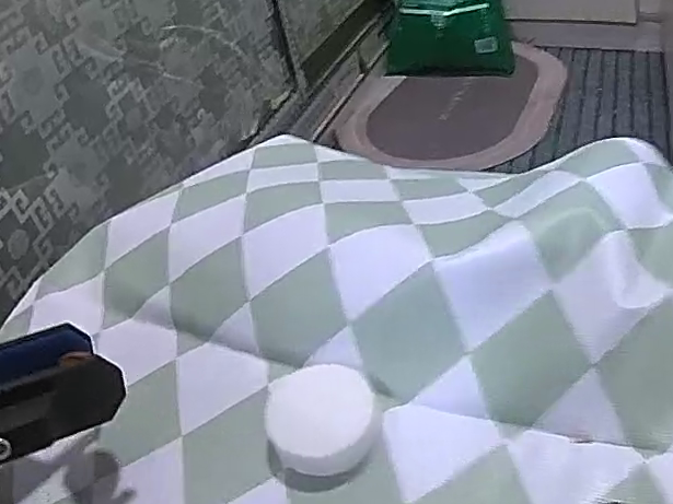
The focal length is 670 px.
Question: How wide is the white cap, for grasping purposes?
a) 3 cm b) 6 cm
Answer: a

